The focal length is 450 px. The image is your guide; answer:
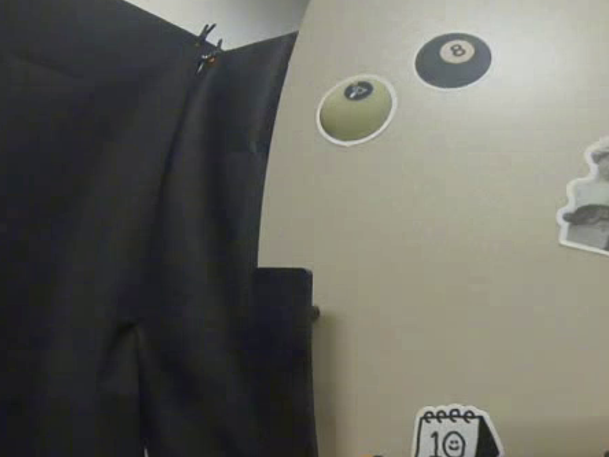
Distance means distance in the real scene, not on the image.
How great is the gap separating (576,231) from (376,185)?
0.10 meters

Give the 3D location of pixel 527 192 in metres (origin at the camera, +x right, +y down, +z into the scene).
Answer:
(0.095, -0.020, 0.172)

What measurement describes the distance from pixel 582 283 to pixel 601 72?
4.85 inches

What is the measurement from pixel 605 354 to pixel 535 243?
0.203ft

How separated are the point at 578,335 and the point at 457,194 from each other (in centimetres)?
8.9

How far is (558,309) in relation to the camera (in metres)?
0.15

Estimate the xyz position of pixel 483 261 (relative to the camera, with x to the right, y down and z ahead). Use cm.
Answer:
(7.5, 1.5, 17.4)

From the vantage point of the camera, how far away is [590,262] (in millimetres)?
151

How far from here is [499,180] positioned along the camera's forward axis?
18.0 centimetres

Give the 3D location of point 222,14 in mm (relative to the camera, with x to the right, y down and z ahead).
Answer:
(-574, -1284, 2133)

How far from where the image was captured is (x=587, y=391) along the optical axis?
13.7cm

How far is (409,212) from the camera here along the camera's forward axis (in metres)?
0.20

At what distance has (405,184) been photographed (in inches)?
7.98

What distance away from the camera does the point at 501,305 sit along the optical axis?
0.17 m

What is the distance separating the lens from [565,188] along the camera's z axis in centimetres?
16.4

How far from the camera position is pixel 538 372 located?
0.492 feet
